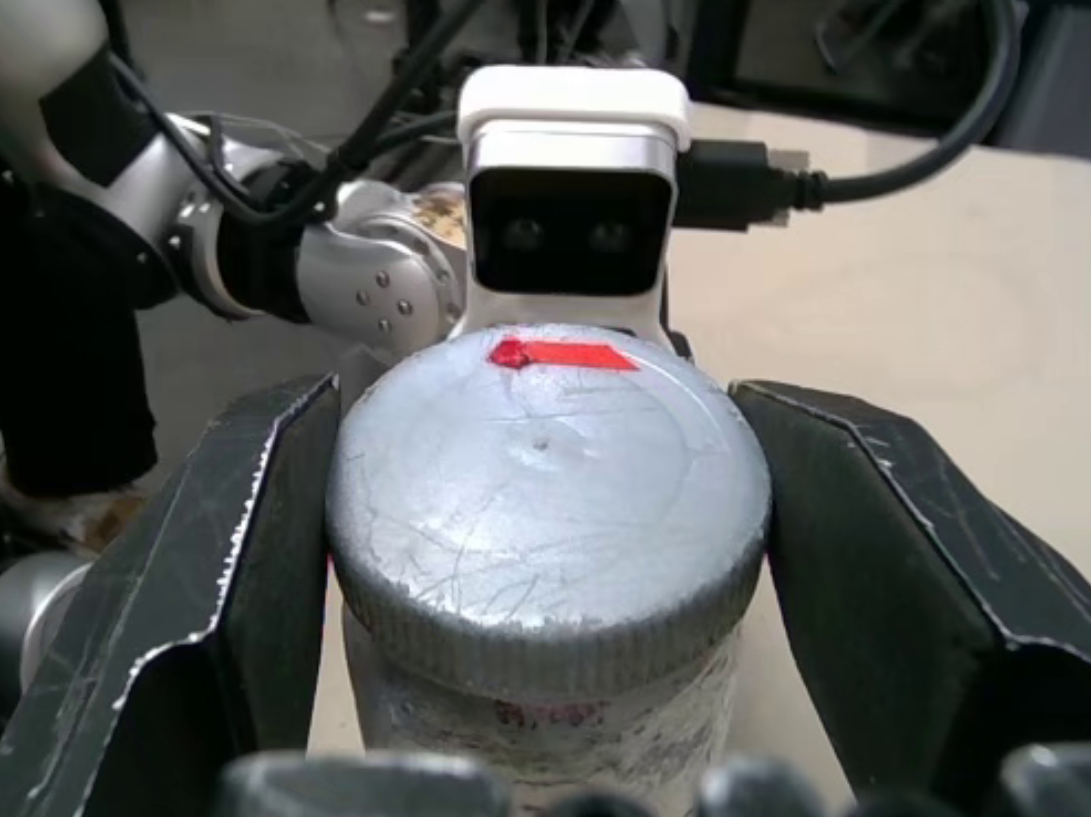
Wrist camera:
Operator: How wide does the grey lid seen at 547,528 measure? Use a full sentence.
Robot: A gripper closing on the grey lid seen at 547,528 needs an opening of about 43 mm.
